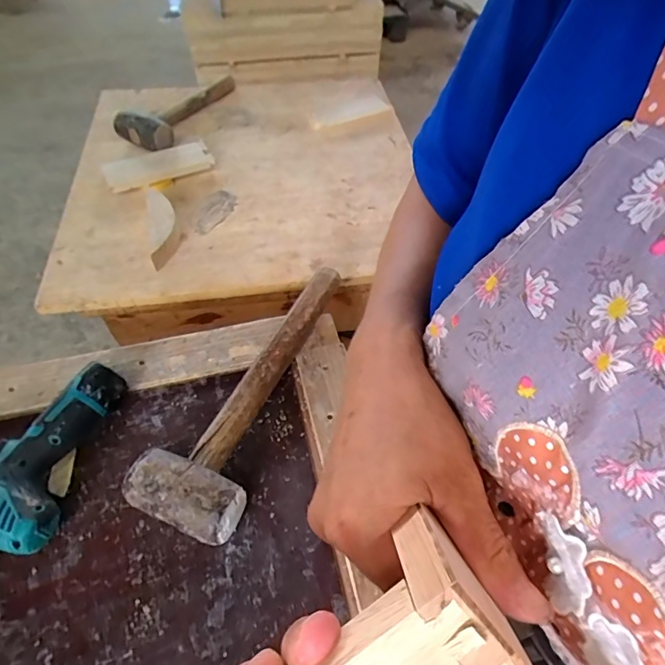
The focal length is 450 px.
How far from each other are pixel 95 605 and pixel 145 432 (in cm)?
16.0

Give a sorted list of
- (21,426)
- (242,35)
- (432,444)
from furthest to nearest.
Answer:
(242,35)
(21,426)
(432,444)

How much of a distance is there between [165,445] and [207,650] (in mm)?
195

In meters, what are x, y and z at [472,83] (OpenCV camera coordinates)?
(0.084, -0.150, 0.271)

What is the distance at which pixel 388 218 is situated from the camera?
0.758 metres

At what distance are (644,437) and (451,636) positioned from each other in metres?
0.088

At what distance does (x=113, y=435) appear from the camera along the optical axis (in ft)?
1.587

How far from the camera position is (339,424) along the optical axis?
0.215 meters

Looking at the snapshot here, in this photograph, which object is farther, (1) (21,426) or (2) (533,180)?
(1) (21,426)

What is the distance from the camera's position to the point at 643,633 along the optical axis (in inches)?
5.56

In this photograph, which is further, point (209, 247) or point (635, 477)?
point (209, 247)

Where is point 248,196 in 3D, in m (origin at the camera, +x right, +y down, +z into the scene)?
(-0.146, -0.236, 0.783)

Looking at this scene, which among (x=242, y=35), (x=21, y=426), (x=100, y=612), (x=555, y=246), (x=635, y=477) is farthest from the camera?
(x=242, y=35)

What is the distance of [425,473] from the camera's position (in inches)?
7.29

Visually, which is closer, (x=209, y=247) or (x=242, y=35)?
(x=209, y=247)

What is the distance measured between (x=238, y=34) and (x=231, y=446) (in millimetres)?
1258

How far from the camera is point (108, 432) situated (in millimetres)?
488

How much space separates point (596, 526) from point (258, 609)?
1.092 feet

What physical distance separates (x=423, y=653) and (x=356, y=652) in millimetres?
20

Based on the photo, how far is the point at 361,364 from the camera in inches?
9.11

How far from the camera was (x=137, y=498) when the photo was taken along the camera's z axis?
1.319 feet

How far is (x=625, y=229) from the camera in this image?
0.157 m

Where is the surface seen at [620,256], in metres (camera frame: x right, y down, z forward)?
(0.101, -0.027, 0.157)
